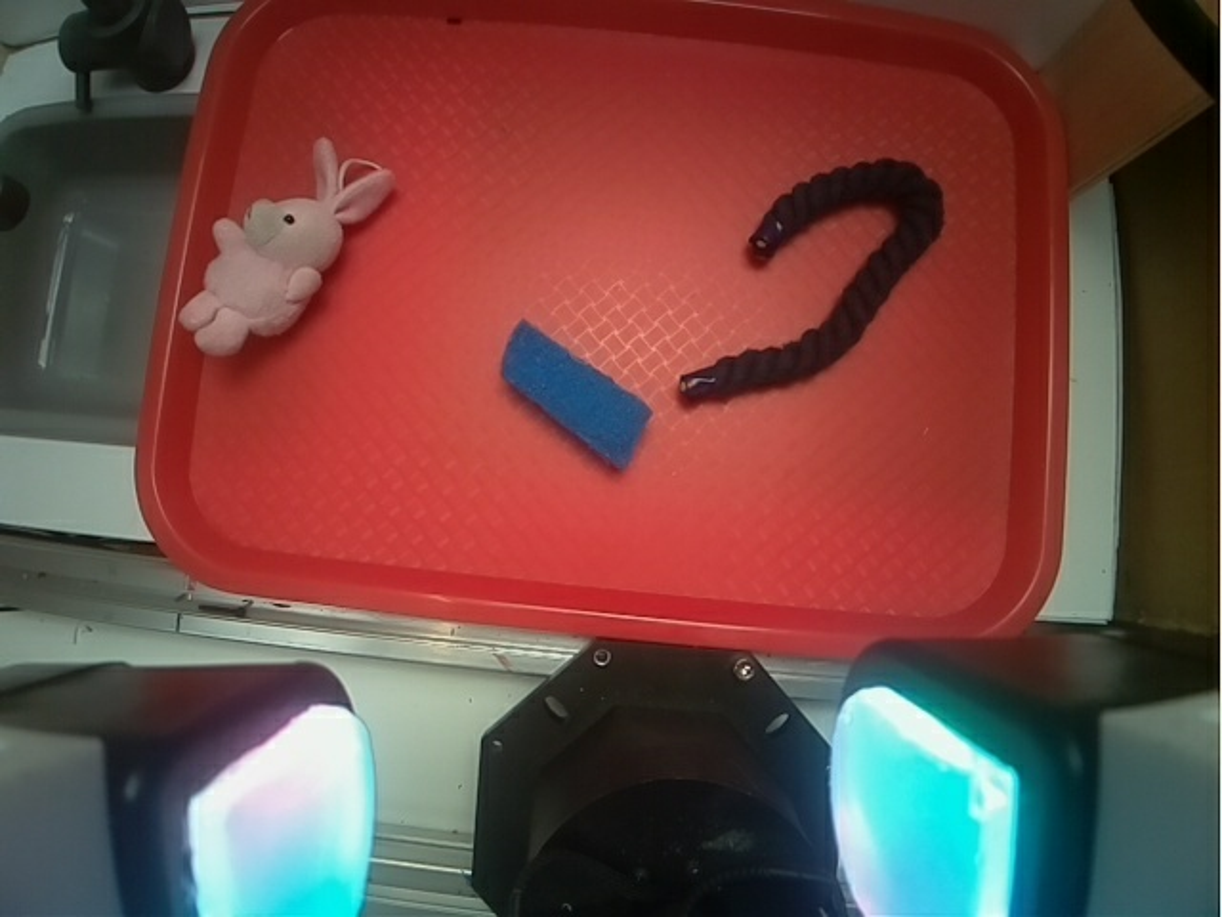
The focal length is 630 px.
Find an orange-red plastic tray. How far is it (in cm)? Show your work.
Location: (613, 574)
Edge pixels: (162, 299), (1065, 339)
Size in pixels = √((1065 - 162)² + (339 - 299)²) = 904 px
Actual size ≈ 42.3 cm
Distance = focal length × actual size / size in pixels = 630 × 42.3 / 904 = 29.5 cm
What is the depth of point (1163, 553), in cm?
26.9
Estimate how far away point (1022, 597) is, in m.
0.276
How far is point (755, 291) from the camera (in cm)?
29.4
